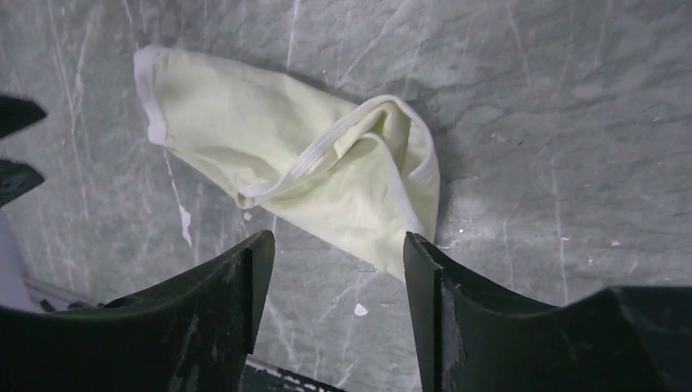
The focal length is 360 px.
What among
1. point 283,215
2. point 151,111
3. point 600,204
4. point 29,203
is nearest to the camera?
point 600,204

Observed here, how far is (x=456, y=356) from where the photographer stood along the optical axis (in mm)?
77

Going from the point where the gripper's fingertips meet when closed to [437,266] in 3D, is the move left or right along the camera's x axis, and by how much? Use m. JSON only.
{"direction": "right", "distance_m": 0.030}

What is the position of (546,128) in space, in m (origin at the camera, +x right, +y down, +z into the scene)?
(0.082, -0.028, 0.148)

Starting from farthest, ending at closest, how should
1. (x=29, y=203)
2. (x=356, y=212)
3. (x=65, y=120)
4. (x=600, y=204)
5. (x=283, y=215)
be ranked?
(x=29, y=203) > (x=65, y=120) > (x=283, y=215) > (x=356, y=212) > (x=600, y=204)

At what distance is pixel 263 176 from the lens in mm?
212

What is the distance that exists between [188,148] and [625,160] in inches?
9.68

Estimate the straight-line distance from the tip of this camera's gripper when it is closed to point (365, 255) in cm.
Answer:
5.2

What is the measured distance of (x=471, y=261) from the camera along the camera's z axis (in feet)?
0.598

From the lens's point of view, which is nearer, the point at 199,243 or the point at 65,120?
the point at 199,243

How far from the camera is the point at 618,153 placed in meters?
0.138

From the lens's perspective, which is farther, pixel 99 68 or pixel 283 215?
pixel 99 68

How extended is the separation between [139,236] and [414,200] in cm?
31.6

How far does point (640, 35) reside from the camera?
12.5 centimetres

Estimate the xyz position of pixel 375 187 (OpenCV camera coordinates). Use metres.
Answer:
(0.012, -0.003, 0.177)

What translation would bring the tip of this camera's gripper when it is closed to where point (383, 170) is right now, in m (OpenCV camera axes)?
(0.021, -0.030, 0.025)

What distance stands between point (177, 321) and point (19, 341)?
0.100 ft

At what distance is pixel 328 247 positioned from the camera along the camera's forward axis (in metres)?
0.230

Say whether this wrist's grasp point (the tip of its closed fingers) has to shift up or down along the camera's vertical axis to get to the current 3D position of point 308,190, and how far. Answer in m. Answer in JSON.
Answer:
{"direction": "up", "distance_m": 0.021}

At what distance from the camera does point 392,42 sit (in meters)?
0.172

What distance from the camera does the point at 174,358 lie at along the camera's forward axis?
2.67 inches

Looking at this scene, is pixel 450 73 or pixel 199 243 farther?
pixel 199 243

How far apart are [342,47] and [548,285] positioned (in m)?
0.156

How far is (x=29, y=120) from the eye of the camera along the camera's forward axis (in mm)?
226

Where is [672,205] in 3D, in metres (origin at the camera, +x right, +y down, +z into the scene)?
(0.122, 0.004, 0.134)

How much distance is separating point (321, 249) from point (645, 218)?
16.8 cm

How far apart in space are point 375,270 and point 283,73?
5.10 inches
